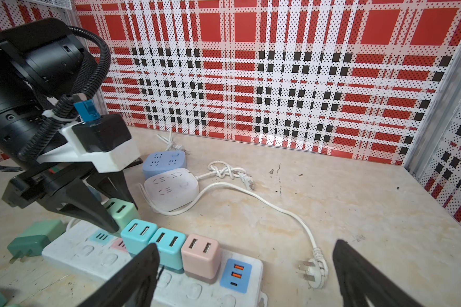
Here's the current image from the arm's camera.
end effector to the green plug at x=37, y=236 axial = 124 millimeters
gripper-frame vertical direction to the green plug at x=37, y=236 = down
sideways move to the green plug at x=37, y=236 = 308 millimeters left
